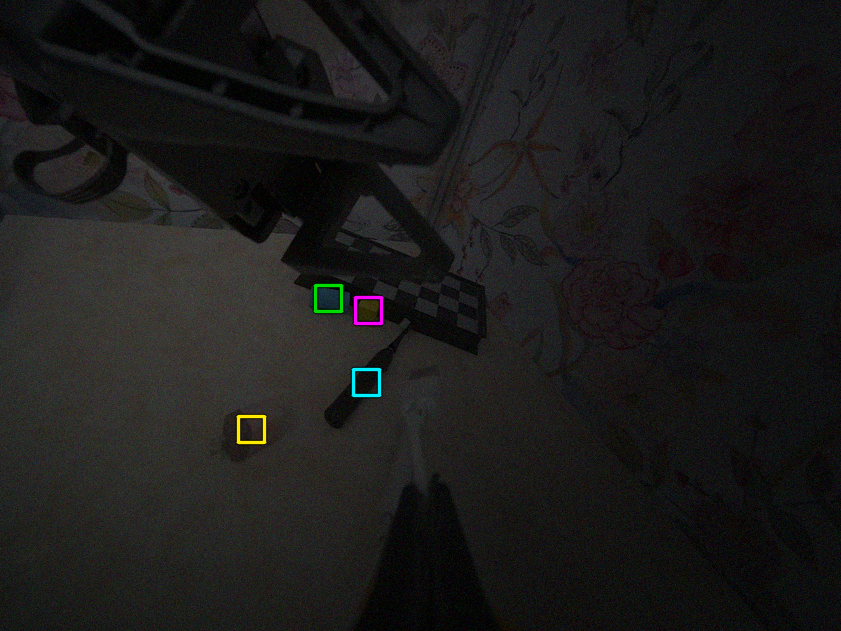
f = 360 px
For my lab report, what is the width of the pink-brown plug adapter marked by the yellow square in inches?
1.6 inches

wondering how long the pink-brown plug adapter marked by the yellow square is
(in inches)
2.9 inches

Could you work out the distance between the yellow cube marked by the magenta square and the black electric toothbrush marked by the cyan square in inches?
5.0 inches

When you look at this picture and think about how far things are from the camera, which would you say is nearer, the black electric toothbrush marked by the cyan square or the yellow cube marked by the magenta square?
the black electric toothbrush

